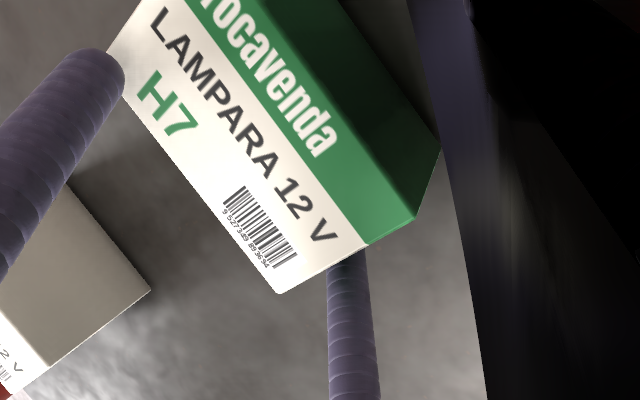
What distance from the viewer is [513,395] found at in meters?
0.03

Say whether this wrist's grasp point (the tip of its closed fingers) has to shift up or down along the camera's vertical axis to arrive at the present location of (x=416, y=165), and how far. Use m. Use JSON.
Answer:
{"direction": "down", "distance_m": 0.018}

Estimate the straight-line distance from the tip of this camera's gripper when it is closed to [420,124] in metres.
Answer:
0.06

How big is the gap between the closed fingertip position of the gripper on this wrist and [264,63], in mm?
28

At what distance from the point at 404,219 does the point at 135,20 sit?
0.10 metres

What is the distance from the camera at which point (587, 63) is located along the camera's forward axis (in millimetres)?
55

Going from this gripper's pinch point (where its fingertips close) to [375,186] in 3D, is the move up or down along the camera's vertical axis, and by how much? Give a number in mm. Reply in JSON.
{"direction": "down", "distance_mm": 26}

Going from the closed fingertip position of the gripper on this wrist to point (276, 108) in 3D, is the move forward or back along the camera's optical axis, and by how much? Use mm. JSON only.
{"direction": "back", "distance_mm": 21}

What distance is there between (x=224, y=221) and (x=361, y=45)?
91 mm

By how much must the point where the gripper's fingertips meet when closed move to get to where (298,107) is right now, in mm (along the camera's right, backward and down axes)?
(-1, 24, 4)

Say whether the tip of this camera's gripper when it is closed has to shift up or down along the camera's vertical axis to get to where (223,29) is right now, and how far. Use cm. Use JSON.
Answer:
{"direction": "up", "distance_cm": 1.8}

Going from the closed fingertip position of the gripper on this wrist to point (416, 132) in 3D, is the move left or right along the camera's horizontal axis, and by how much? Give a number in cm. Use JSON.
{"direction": "right", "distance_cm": 4.3}

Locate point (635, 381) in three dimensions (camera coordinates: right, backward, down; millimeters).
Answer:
(30, -38, 17)

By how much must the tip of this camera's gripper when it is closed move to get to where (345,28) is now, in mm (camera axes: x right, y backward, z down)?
(15, -22, -38)

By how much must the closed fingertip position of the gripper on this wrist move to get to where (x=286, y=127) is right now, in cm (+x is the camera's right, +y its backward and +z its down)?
(-0.5, 2.0, 0.9)

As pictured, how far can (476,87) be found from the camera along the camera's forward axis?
0.07m

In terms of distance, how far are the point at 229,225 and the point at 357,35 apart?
96mm

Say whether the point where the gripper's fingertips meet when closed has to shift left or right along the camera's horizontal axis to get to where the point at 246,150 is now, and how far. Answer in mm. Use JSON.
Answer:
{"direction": "left", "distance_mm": 18}

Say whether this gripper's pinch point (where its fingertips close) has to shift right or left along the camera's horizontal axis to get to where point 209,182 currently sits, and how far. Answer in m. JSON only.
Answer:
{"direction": "left", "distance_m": 0.032}

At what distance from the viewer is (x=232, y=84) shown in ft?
0.39
